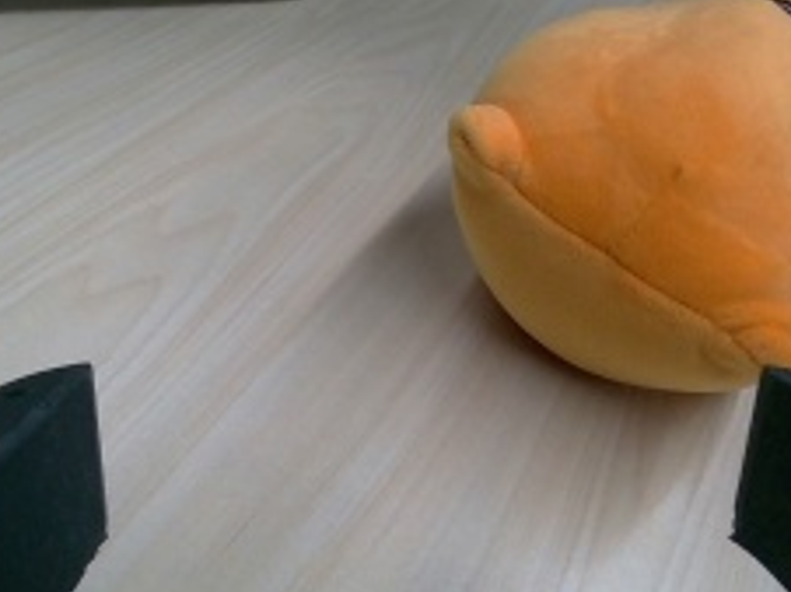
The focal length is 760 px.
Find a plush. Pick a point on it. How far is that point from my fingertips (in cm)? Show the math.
Where the fingertips would meet: pixel (418, 401), depth: about 11.4 cm
Plush: pixel (670, 155), depth: about 19.0 cm
Forward = object depth - fingertip depth = 19.0 - 11.4 = 7.6 cm
Right of the fingertips: about 7.0 cm
Down from the fingertips: about -5.6 cm
Total distance = sqrt(forward^2 + right^2 + down^2) = sqrt(7.6^2 + 7.0^2 + (-5.6)^2) = 11.8 cm
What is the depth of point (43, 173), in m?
0.27
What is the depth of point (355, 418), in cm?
22.6
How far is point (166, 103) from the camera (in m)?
0.31
